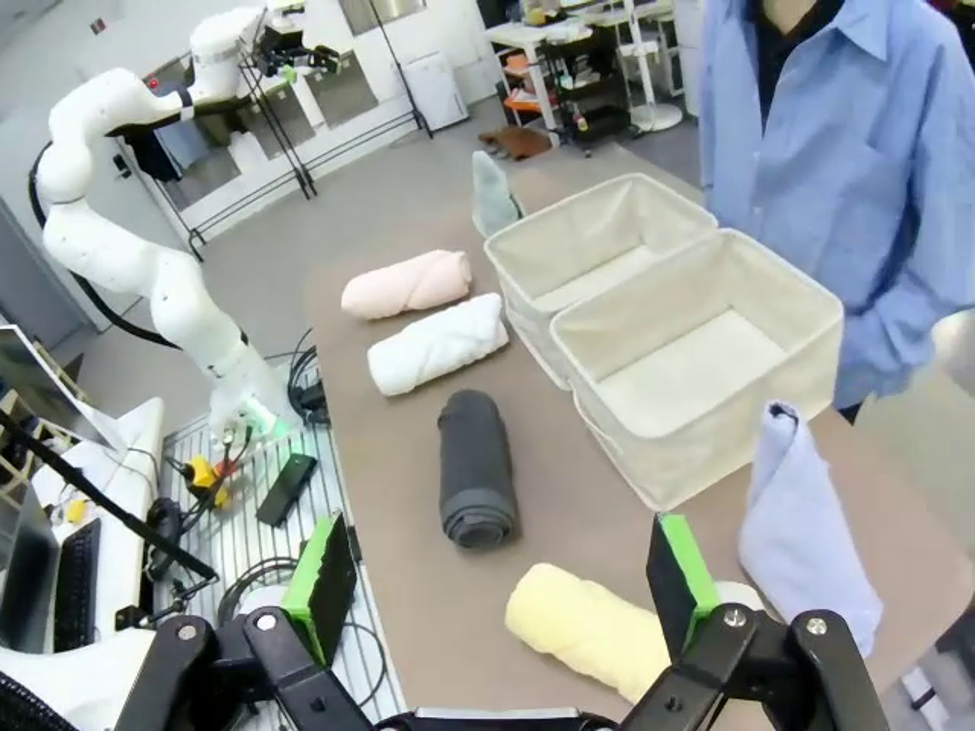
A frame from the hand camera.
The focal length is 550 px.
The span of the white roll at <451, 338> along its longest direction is 203 mm.
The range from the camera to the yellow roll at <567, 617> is 464 mm.
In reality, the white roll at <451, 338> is 89 mm wide.
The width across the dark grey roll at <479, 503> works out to 81 mm.
